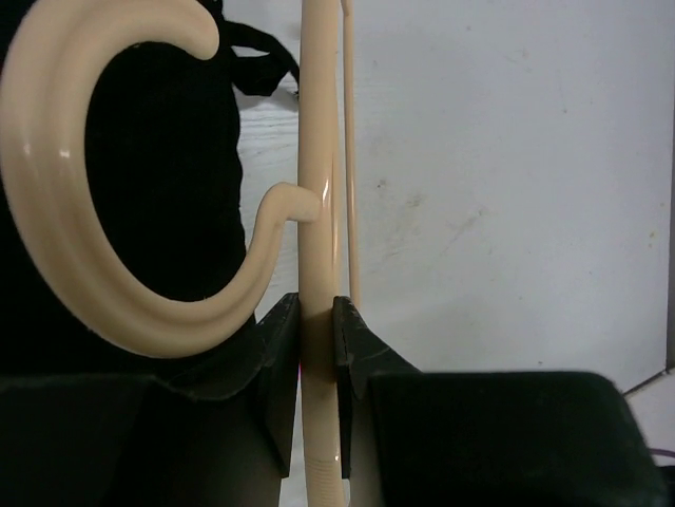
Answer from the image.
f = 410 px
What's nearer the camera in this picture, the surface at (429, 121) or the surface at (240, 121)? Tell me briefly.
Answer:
The nearer one is the surface at (240, 121).
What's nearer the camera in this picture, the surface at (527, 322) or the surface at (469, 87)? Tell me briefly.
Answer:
The nearer one is the surface at (469, 87).
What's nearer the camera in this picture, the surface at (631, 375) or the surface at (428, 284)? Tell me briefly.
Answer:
The nearer one is the surface at (428, 284).
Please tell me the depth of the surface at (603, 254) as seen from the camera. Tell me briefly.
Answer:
Roughly 40.5 centimeters from the viewpoint.
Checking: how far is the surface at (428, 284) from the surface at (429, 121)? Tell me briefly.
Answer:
Somewhere around 11.7 centimeters.
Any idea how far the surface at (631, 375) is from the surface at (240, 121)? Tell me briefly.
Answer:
Straight line: 48.7 centimeters.
